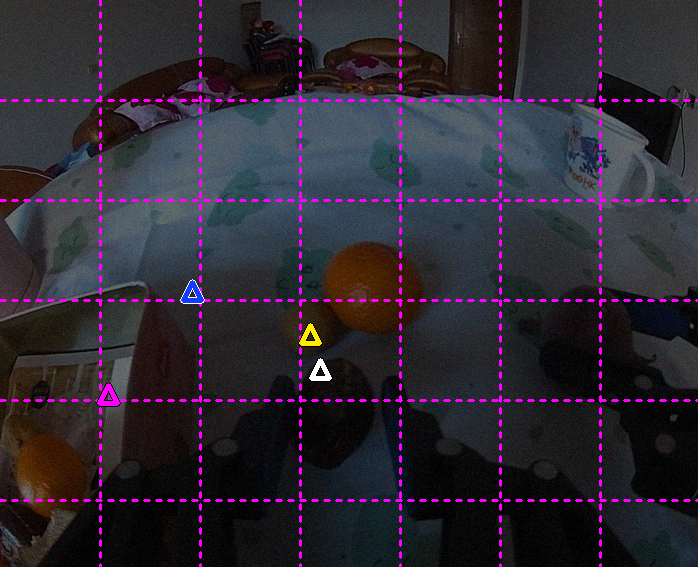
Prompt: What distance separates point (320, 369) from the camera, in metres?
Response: approx. 0.113 metres

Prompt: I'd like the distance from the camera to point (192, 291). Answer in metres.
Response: approx. 0.183 metres

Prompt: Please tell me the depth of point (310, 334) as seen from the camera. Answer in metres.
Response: approx. 0.140 metres

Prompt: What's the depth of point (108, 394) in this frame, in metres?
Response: approx. 0.128 metres

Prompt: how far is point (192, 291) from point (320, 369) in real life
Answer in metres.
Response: approx. 0.113 metres

